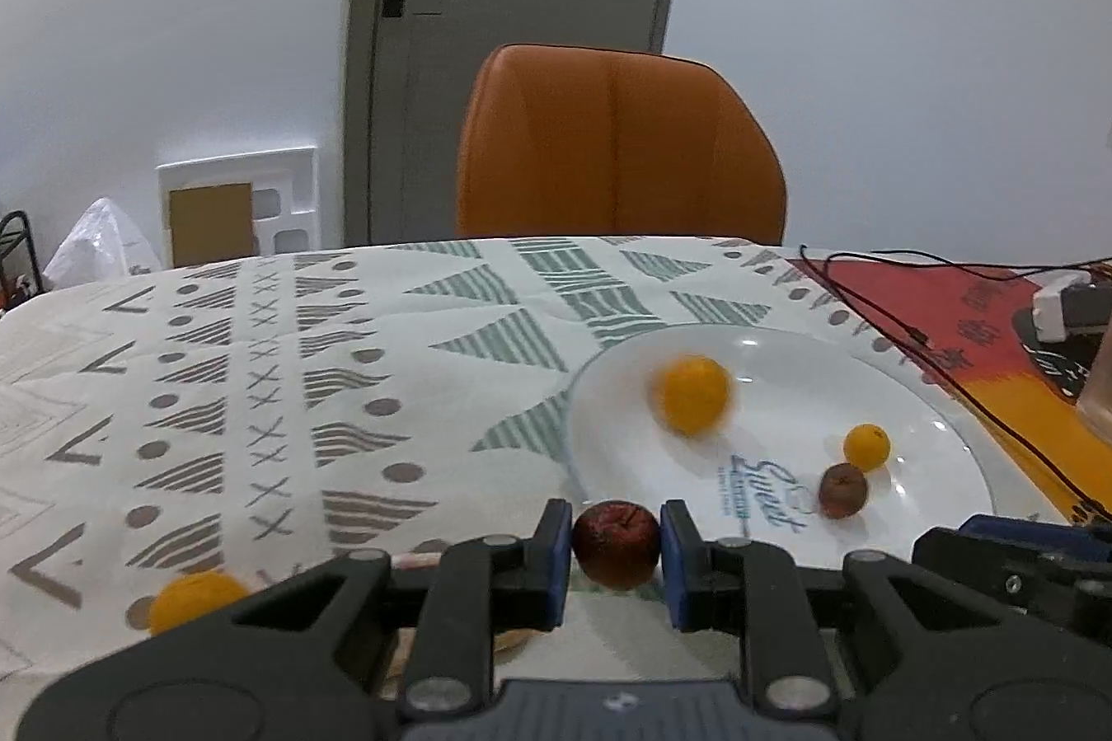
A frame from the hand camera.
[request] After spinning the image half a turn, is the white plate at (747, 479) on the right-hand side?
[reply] no
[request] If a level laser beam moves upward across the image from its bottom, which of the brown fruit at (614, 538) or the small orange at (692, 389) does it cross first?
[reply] the brown fruit
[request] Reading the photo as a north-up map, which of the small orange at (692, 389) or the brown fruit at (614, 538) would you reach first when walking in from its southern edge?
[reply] the brown fruit
